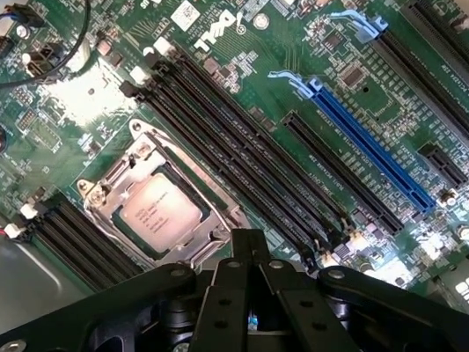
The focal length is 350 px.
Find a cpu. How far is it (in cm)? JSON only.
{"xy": [159, 209], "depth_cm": 21.1}
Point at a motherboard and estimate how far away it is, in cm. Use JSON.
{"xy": [228, 57], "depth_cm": 19.2}
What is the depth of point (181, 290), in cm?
10.0
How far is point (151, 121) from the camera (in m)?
0.21
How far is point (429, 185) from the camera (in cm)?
19.1
